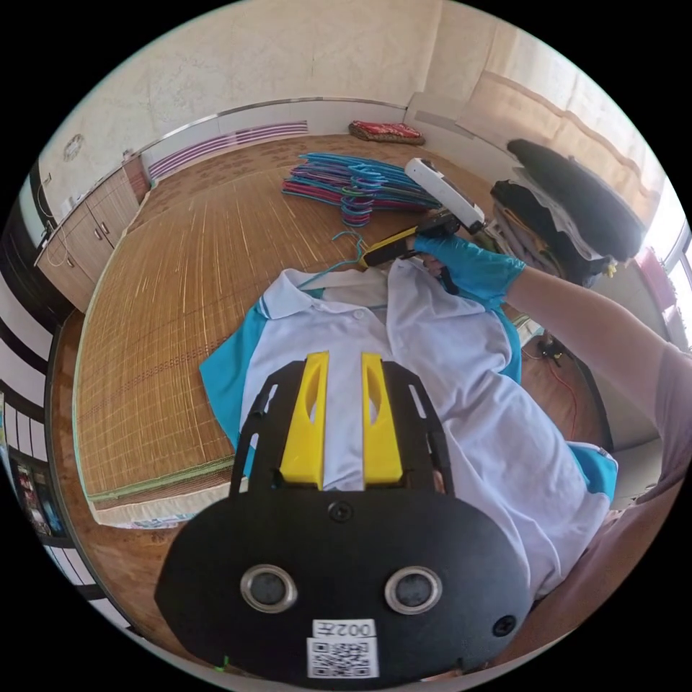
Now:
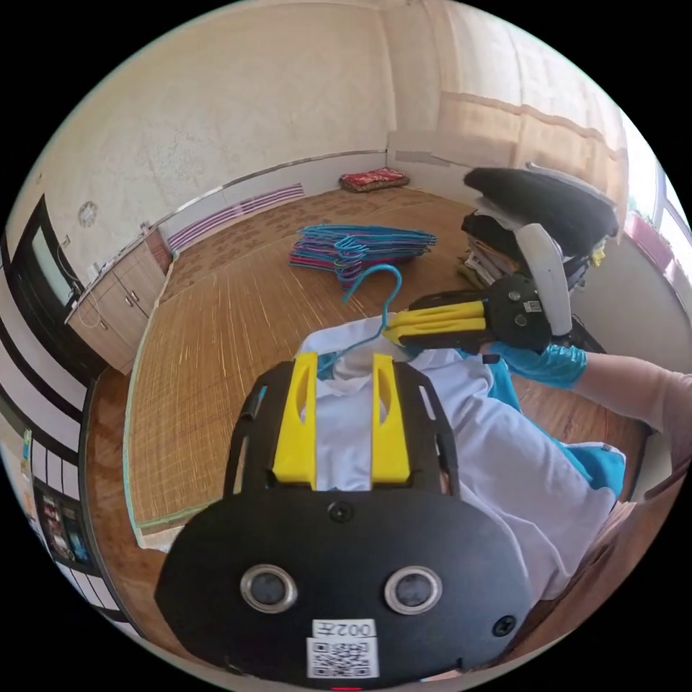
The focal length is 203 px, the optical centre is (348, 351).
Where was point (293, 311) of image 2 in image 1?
[279, 240]
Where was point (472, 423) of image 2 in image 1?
[489, 401]
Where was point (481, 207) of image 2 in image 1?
[519, 177]
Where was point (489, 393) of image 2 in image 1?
[505, 371]
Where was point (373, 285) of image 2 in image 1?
[382, 227]
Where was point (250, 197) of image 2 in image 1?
[248, 127]
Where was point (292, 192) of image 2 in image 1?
[295, 128]
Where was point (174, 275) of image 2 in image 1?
[149, 203]
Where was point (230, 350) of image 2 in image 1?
[195, 280]
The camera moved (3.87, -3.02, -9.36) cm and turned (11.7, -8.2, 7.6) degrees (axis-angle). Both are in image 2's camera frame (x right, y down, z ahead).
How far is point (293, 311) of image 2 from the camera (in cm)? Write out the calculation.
Same point in image 1: (279, 240)
Lens distortion: too large to triangulate
Depth by eye ≈ 55.0 cm
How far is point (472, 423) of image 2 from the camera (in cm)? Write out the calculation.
Same point in image 1: (489, 401)
Lens distortion: too large to triangulate
Depth by eye ≈ 29.7 cm
